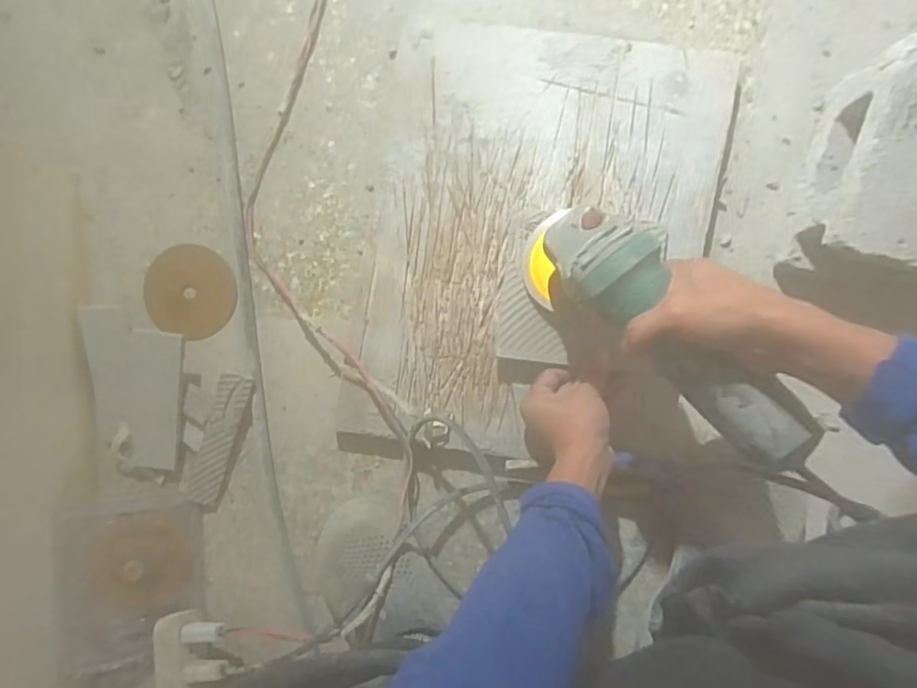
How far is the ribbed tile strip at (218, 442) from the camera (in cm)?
60.5
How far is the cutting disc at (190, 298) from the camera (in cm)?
61.3
